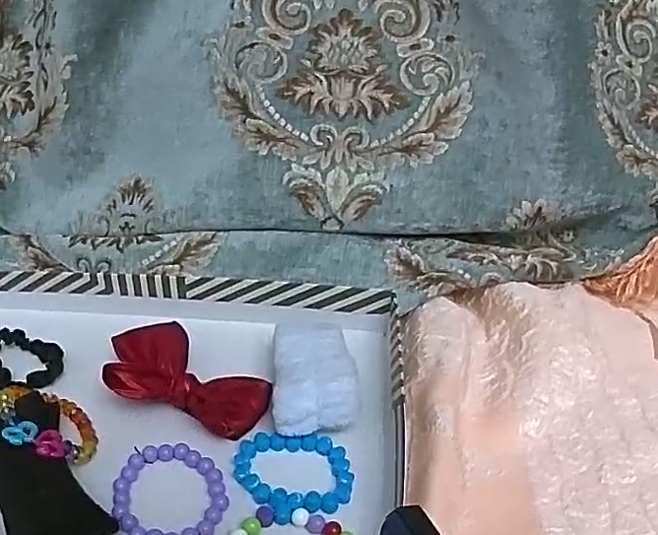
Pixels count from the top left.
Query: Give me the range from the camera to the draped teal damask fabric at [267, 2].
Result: 0.458 m
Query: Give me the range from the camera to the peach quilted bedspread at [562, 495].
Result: 0.318 m
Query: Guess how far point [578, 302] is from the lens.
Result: 0.442 m
